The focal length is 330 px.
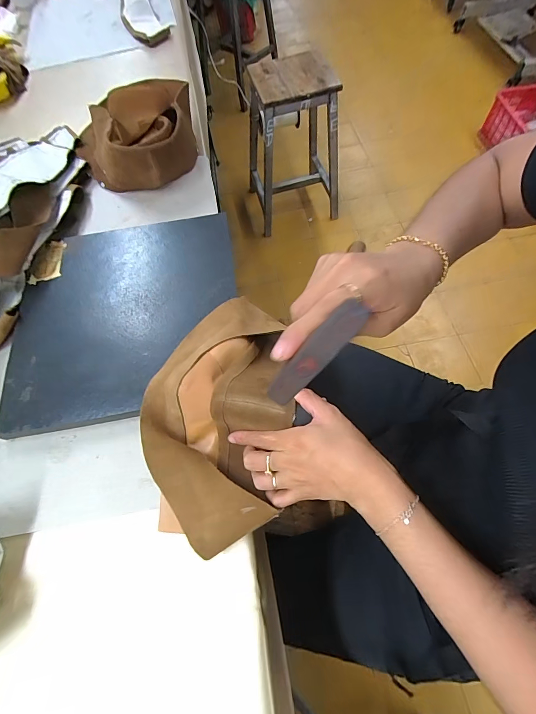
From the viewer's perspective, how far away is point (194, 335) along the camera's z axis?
408 millimetres

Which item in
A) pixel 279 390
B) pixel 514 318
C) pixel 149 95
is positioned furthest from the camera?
pixel 514 318

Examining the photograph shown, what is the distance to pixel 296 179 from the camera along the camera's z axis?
1.438 meters

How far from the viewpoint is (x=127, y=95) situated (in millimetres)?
544

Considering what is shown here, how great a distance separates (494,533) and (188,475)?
0.292m

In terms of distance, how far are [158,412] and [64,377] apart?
0.136 meters

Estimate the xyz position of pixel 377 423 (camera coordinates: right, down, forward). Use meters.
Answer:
(0.167, 0.103, 0.503)

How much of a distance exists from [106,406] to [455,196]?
1.417ft

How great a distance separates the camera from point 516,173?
0.307 meters

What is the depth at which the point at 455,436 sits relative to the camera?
385mm

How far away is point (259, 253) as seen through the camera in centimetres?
134.3

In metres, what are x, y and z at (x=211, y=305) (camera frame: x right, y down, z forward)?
(-0.077, -0.069, 0.439)

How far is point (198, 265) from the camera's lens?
0.474m

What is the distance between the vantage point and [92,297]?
17.93 inches

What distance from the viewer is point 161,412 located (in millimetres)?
375

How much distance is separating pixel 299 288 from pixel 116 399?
107.3 centimetres

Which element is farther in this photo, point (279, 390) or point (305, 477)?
point (305, 477)

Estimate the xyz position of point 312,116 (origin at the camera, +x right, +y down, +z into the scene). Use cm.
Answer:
(17.7, -96.3, 131.4)

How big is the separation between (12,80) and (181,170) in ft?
1.770

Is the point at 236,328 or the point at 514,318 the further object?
the point at 514,318

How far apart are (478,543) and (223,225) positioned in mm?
502

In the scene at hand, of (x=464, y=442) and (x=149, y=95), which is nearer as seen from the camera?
(x=464, y=442)

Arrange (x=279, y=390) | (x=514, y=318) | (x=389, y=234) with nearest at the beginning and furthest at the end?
(x=279, y=390), (x=514, y=318), (x=389, y=234)
